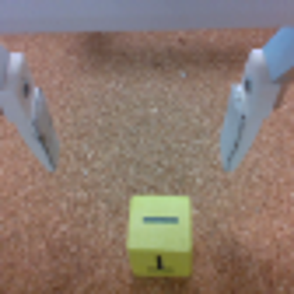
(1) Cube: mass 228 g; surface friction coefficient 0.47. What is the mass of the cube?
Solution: The cube has a mass of 228 g.
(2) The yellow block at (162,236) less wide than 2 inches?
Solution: yes
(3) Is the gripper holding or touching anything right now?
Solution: No, nothing.
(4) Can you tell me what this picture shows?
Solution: Two pale gripper fingers are open above a speckled brown, cork-like surface with a small yellow block marked with dark symbols on it.
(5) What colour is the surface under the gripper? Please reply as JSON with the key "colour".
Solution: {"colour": "brown"}
